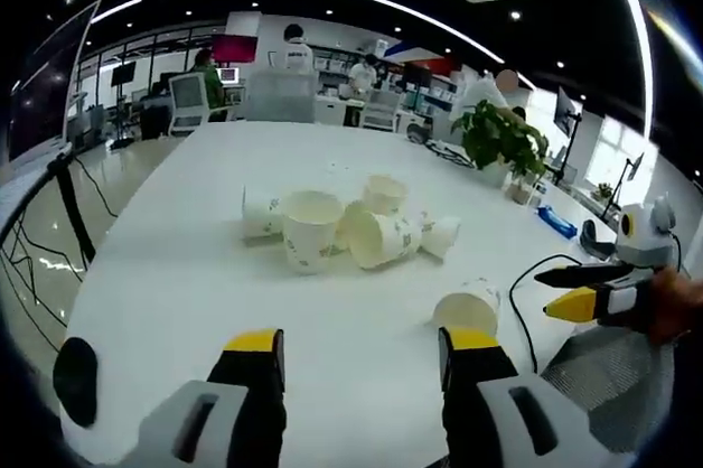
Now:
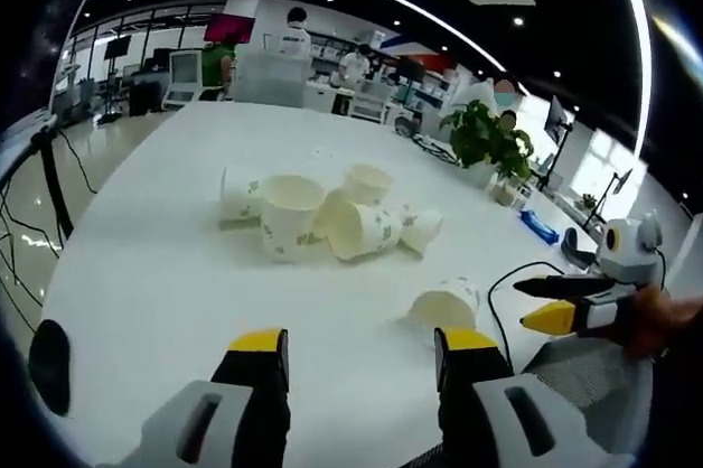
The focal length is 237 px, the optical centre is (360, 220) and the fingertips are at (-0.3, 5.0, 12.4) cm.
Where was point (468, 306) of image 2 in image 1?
[489, 305]
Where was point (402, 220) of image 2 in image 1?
[421, 226]
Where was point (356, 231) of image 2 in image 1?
[377, 240]
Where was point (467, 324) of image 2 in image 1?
[488, 323]
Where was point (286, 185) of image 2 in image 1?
[304, 200]
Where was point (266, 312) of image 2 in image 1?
[288, 322]
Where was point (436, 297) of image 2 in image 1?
[457, 299]
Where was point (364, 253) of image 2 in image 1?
[386, 261]
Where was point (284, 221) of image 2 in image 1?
[306, 235]
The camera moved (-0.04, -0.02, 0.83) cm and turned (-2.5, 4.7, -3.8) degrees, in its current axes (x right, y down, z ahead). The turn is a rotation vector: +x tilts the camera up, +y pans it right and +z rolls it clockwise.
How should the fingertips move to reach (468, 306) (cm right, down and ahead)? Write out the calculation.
Same point in image 1: (489, 305)
Lens distortion: too large to triangulate
Depth by eye ≈ 20.0 cm
Right of the camera ≈ 10.3 cm
Down from the camera ≈ 8.2 cm
Offset = (right, down, depth) - fingertips = (10.3, 8.2, 20.0) - (-0.3, 5.0, 12.4) = (10.6, 3.2, 7.6) cm
Between the fingers? no
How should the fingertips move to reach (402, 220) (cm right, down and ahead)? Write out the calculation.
Same point in image 1: (421, 226)
Lens distortion: small
With the camera's turn undone = (421, 226) rotated by (2.5, -4.7, 3.8) degrees = (400, 219)
Shift in x = 400 - 402 = -2 px, too small to triangulate
Depth by eye ≈ 34.0 cm
Right of the camera = (x - centre x) · depth / focal length = (402 - 360) · 34.0 / 237 = 6.0 cm
Down from the camera = (y - centre y) · depth / focal length = (220 - 220) · 34.0 / 237 = 0.0 cm
Offset = (right, down, depth) - fingertips = (6.0, 0.0, 34.0) - (-0.3, 5.0, 12.4) = (6.3, -5.0, 21.6) cm
Between the fingers? no
